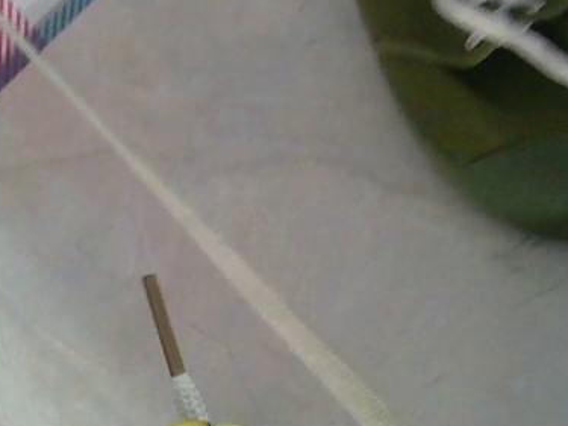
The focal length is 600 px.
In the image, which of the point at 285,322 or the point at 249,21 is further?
the point at 249,21

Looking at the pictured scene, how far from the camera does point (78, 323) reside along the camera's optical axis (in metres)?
0.34

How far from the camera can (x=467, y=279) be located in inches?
11.12

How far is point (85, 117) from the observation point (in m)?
0.45

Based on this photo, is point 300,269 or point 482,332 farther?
point 300,269

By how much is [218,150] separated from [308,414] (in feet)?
0.59

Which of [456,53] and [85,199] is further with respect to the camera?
[85,199]

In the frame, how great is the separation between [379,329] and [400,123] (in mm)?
122

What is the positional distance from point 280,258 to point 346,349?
2.50 inches

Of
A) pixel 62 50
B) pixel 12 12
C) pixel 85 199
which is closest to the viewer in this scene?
pixel 85 199

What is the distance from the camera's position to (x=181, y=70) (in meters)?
0.44

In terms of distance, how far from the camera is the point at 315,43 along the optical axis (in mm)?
406

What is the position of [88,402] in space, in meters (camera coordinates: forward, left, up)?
(0.310, 0.106, -0.104)

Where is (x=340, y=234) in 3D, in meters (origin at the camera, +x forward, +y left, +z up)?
(0.318, -0.028, -0.011)

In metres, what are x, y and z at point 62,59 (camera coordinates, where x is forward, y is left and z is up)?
(0.511, 0.196, 0.136)

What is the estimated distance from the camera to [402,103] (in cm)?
30.9

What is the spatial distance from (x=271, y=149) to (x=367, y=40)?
0.312 feet

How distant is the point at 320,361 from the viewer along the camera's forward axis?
28.3 cm

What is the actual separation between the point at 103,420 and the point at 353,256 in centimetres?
15.6

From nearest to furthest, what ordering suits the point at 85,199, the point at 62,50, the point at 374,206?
the point at 374,206
the point at 85,199
the point at 62,50

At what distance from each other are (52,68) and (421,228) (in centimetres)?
36.7

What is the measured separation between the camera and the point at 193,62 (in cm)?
44.2

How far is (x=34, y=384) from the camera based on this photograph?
1.081ft
